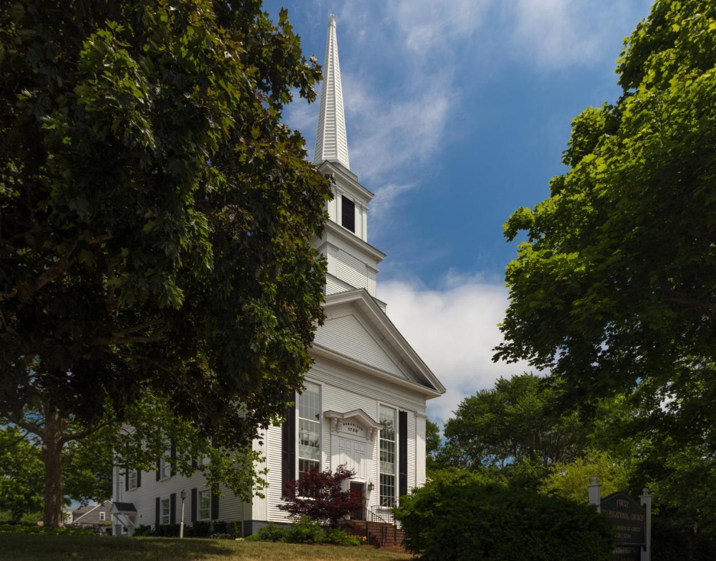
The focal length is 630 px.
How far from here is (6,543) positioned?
1512 centimetres

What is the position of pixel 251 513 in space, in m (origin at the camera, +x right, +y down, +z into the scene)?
(-4.01, 8.81, 23.91)

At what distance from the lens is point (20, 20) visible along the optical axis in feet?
26.9

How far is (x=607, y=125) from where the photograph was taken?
18.2 meters

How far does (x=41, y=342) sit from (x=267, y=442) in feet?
47.9

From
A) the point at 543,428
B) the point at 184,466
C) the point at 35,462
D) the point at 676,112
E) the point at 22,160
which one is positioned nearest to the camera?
the point at 22,160

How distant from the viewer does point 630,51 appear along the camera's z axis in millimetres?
18203

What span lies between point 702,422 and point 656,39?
10.9 meters

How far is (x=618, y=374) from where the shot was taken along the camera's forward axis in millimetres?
16234

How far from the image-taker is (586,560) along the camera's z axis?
13750 millimetres

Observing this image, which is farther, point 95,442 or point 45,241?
point 95,442

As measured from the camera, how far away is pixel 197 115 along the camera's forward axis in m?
8.52

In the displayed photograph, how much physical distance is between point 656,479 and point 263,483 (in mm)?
13533

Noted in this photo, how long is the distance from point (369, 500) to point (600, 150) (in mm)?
19716

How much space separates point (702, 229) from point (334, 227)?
22192mm

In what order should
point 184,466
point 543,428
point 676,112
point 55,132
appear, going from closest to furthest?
1. point 55,132
2. point 676,112
3. point 184,466
4. point 543,428

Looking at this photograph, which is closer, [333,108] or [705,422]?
[705,422]

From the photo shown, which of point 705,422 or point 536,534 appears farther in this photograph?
point 705,422

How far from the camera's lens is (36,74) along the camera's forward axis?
859 cm

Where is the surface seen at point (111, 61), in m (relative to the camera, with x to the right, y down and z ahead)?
(-3.00, -2.67, 7.71)

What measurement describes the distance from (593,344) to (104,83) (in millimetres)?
13791

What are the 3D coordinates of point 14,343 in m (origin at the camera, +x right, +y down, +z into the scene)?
(-5.92, 1.08, 10.91)

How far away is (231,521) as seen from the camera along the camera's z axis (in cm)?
2477
